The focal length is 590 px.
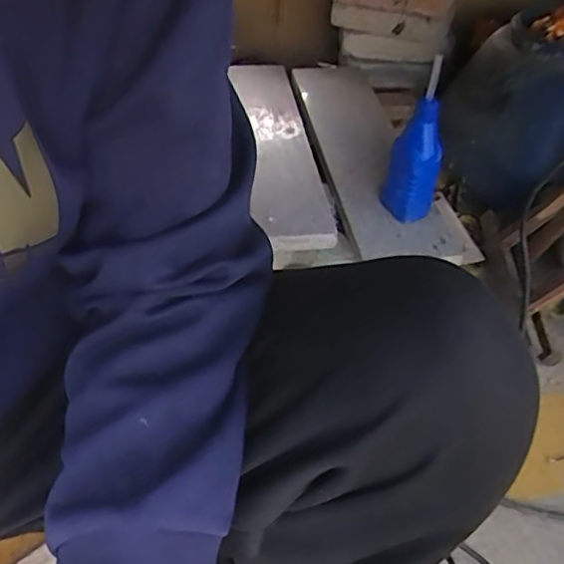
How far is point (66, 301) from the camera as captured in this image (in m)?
0.326

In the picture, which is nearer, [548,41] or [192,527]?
[192,527]

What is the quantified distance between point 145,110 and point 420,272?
0.144 m

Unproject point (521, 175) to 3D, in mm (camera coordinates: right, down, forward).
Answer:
(351, -156, 867)

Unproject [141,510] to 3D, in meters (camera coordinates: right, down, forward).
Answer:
(-0.057, 0.092, 0.238)

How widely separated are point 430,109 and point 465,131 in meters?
0.365

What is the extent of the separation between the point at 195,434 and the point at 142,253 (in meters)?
0.086

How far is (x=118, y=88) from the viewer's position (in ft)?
0.718

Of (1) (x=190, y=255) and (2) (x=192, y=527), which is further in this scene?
(1) (x=190, y=255)

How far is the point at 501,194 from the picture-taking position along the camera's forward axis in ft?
3.033

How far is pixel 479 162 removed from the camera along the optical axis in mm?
1017

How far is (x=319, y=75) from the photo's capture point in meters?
1.154

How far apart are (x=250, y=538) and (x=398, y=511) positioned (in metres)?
0.085

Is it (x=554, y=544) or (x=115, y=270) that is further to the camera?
(x=554, y=544)

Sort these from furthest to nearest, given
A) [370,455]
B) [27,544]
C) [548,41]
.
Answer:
[548,41]
[27,544]
[370,455]

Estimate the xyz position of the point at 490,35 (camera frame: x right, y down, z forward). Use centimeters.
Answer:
(34.7, -41.0, 98.3)

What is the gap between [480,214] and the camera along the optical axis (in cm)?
99.2

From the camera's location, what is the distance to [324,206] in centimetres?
91.4

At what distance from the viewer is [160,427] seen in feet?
0.868

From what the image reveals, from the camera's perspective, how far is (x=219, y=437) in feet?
0.883

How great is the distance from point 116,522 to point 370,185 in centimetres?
75.8

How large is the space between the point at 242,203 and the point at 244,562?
0.197m

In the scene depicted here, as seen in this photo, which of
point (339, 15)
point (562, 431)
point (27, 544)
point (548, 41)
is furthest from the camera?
point (339, 15)
